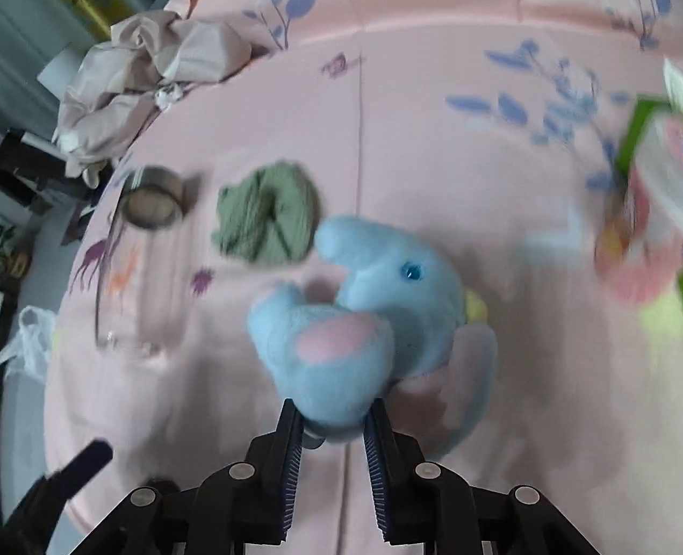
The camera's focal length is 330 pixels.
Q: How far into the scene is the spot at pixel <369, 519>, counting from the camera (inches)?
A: 5.5
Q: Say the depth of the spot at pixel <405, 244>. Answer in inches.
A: 5.3
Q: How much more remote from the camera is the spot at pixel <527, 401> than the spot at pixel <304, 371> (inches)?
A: 2.0
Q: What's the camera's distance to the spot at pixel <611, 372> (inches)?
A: 5.3
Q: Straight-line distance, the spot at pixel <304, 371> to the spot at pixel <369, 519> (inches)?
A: 4.4
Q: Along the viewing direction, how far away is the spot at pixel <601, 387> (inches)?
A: 5.2
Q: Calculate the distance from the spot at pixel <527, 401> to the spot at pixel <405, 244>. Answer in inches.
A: 4.1
